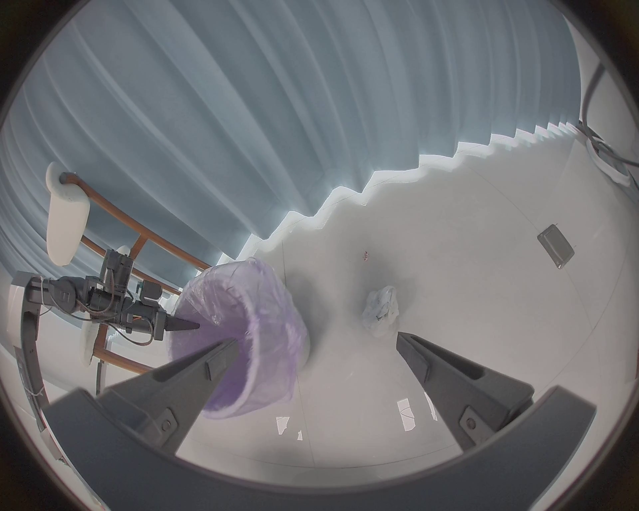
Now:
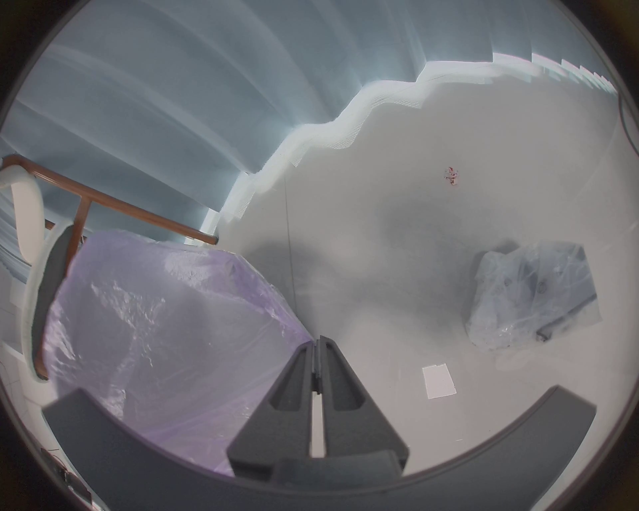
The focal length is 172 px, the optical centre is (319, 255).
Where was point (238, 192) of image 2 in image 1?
[248, 246]
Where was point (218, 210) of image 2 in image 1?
[233, 257]
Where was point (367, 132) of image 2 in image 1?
[331, 224]
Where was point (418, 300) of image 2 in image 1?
[344, 310]
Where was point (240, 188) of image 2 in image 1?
[249, 244]
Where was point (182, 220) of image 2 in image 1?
[203, 258]
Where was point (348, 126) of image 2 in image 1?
[321, 216]
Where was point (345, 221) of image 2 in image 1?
[315, 275]
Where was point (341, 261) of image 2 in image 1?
[312, 294]
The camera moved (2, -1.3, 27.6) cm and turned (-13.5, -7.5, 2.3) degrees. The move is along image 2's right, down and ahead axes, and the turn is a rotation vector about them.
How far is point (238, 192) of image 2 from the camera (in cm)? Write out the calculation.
Match in image 1: (248, 246)
Lens distortion: too large to triangulate
Depth by eye ≈ 48.5 cm
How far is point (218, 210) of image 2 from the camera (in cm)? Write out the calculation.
Match in image 1: (233, 257)
Lens distortion: too large to triangulate
Depth by eye ≈ 46.5 cm
